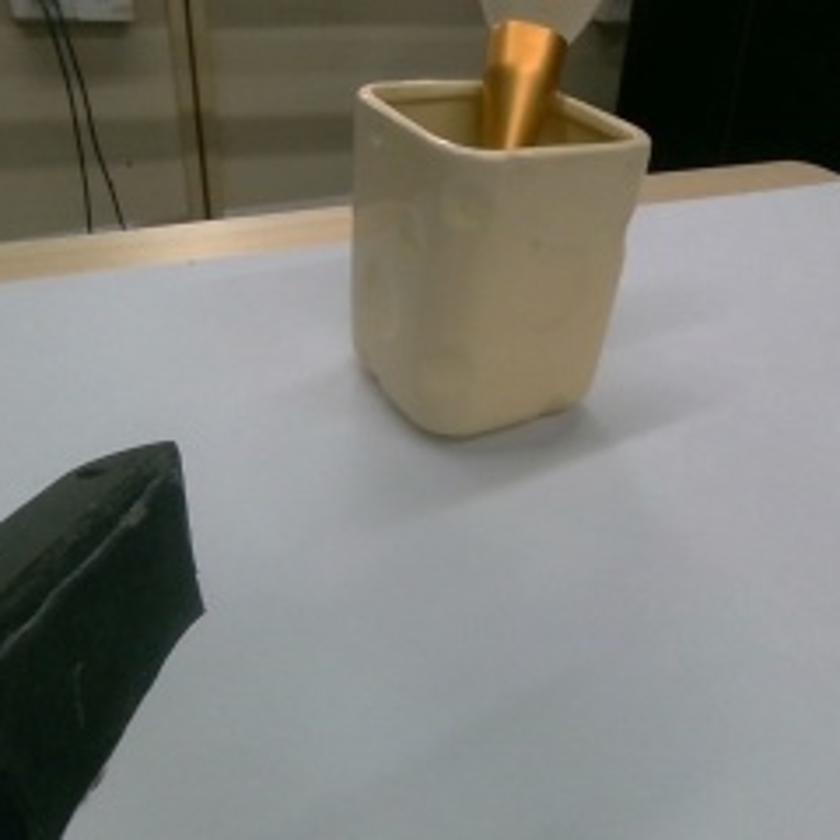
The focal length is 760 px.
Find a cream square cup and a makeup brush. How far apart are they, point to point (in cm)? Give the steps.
Cream square cup: pixel (491, 257), depth ≈ 23.5 cm
Makeup brush: pixel (523, 71), depth ≈ 27.0 cm
Difference in the image plane ≈ 7.5 cm
Depth difference = 27.0 - 23.5 = 3.5 cm
Straight-line distance = sqrt(difference in the image plane^2 + depth difference^2) = sqrt(7.5^2 + 3.5^2) = 8.3 cm
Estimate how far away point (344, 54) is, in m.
1.460
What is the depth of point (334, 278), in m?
0.383
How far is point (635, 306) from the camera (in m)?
0.392
